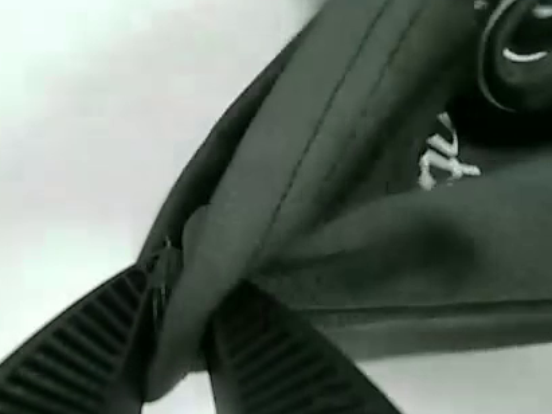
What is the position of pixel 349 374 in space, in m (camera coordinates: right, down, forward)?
(0.011, 0.026, 0.096)

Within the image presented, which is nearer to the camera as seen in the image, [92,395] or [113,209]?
[92,395]

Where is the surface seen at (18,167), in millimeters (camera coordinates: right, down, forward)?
(-98, -15, 224)

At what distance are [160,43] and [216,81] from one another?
25 millimetres

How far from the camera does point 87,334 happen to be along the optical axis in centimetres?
10.2

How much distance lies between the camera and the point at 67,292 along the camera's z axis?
230 mm

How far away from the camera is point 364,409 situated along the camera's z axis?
0.09 meters

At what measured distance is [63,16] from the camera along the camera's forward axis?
8.45 inches

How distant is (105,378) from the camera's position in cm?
9.5

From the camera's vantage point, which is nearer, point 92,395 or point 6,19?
point 92,395

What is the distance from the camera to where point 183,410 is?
0.773ft

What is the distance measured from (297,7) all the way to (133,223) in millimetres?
99

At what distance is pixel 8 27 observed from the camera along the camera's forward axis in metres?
0.22

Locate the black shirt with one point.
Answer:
[391, 223]

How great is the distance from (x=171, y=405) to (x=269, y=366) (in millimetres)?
151

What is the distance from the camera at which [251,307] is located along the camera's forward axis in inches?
4.60

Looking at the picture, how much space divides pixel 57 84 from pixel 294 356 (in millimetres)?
161
